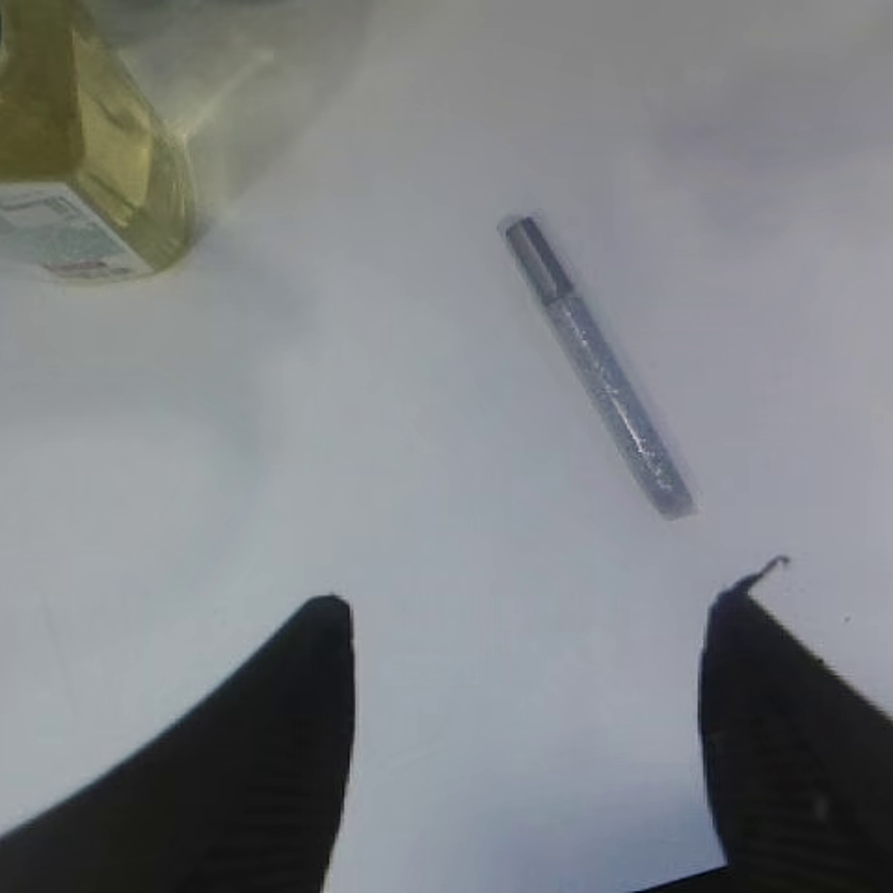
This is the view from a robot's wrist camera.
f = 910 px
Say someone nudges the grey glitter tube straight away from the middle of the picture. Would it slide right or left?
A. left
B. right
B.
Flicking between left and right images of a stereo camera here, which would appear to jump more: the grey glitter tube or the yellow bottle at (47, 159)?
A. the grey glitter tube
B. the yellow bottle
B.
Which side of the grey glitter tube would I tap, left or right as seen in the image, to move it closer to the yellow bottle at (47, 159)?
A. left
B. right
B.
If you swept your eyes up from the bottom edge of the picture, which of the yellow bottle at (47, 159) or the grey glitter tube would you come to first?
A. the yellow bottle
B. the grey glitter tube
B.
